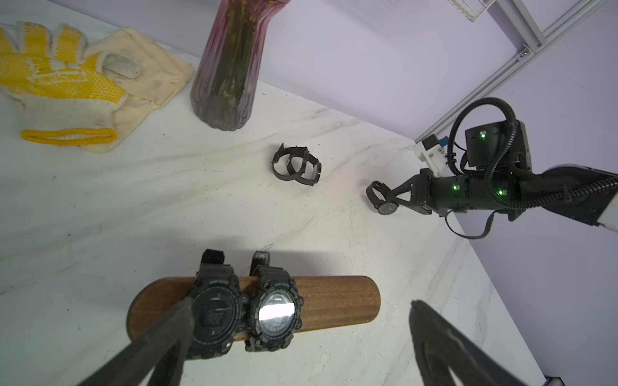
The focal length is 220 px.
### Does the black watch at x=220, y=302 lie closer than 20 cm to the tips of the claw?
yep

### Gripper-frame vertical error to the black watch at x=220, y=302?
down by 6.4 cm

